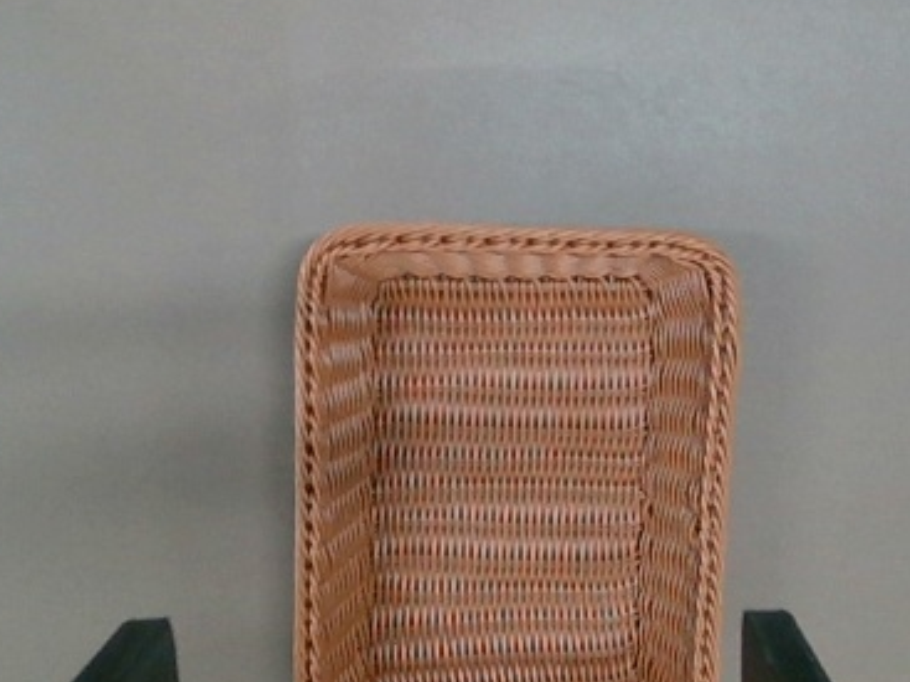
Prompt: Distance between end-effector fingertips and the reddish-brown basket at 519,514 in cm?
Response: 44.3 cm

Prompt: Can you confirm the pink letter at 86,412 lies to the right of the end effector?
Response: can't see any pink letter

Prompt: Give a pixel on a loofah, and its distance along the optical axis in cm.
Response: not in this picture

